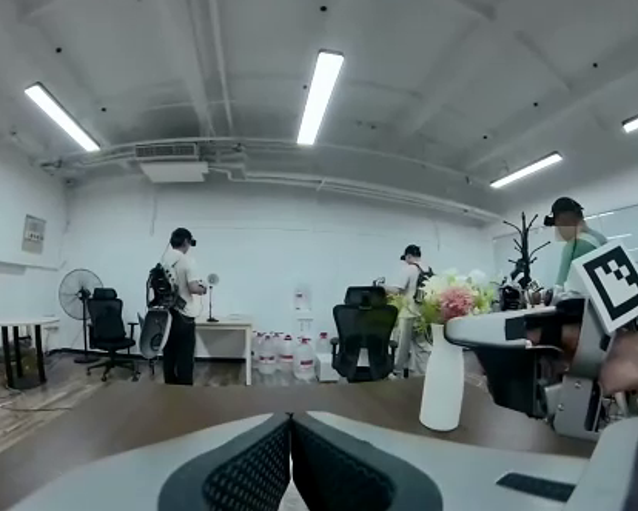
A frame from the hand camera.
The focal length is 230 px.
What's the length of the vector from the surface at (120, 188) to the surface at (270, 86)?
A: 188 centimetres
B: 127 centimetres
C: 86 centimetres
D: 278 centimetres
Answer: D
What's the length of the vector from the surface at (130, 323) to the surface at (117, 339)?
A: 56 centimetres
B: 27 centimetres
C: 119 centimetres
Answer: B
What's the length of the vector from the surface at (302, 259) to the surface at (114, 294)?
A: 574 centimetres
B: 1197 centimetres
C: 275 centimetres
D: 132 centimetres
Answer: C
